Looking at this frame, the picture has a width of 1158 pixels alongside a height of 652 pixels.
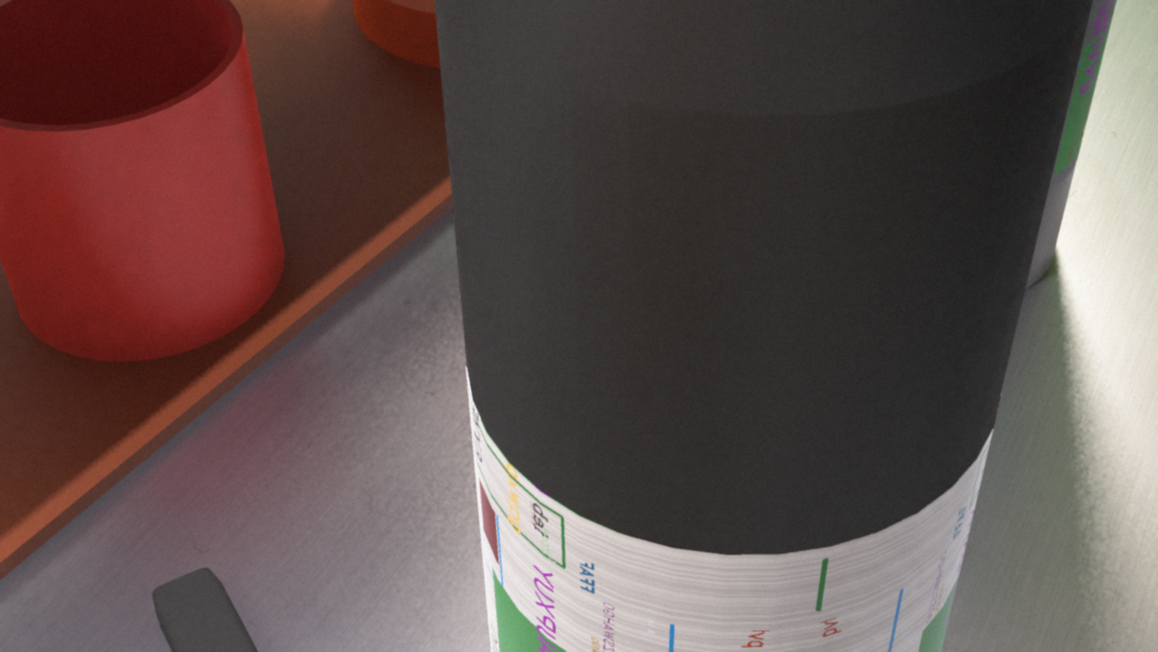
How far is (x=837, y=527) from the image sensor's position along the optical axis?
226mm

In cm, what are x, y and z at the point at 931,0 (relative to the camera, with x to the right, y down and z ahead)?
(4.0, -3.6, 17.5)

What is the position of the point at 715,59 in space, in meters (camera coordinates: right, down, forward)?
(0.015, -0.030, 0.175)

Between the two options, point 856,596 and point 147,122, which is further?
point 147,122

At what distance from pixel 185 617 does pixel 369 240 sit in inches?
6.32

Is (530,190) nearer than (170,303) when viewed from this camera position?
Yes

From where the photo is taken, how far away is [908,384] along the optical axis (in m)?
0.210

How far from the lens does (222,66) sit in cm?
44.3

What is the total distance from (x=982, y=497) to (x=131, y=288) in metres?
0.253

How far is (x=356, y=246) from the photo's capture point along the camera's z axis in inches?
20.40

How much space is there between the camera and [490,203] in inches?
8.18

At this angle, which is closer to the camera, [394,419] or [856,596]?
[856,596]

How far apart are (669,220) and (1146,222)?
38.8 centimetres

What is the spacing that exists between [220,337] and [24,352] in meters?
0.060

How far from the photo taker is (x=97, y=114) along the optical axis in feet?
1.681

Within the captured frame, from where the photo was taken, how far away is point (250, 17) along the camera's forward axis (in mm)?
627

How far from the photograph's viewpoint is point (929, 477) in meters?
0.229
